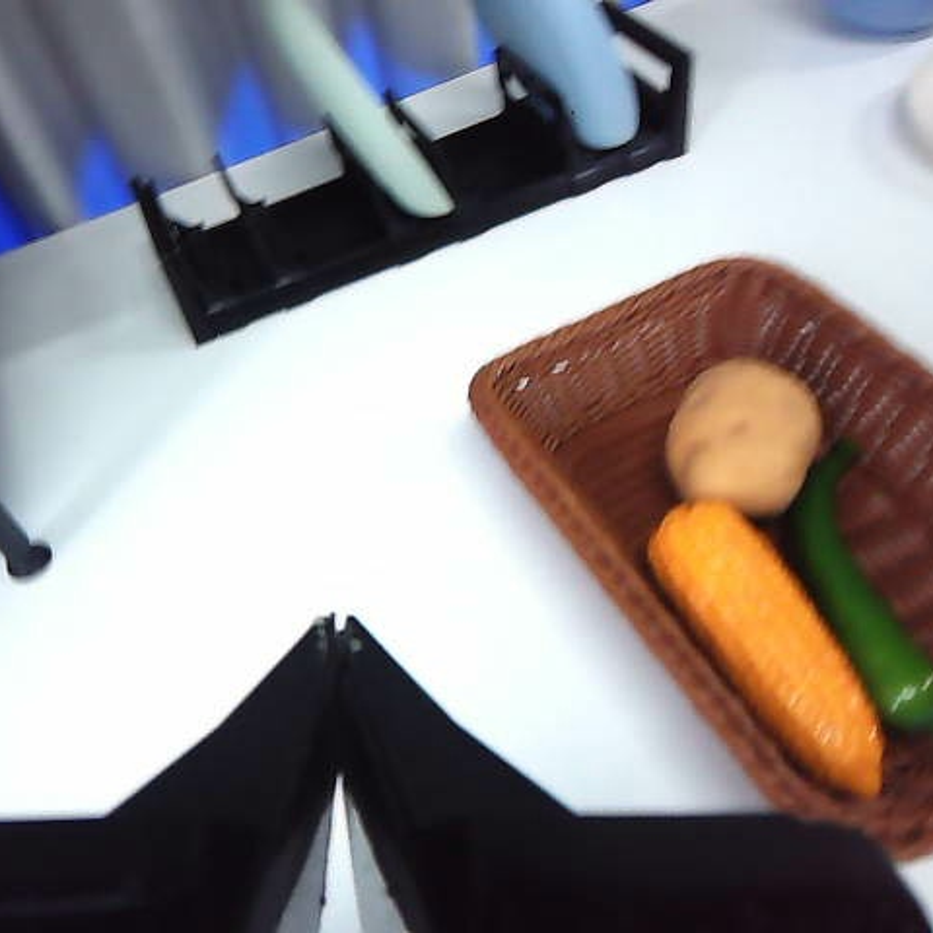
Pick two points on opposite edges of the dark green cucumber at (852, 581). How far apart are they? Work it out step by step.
Actual span ~ 13.0 cm
Edge pixels: (811, 473), (910, 731)
Span in pixels = sqrt((910 - 811)**2 + (731 - 473)**2) = 276 px
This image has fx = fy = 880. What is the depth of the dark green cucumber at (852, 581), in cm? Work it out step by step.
Depth = focal length * actual span / span in pixels = 880 * 13.0 / 276 = 41.4 cm
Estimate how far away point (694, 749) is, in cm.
39.8
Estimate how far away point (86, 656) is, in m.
0.50
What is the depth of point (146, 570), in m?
0.53
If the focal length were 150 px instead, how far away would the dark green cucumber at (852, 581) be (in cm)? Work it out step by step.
Depth = focal length * actual span / span in pixels = 150 * 13.0 / 276 = 7.1 cm
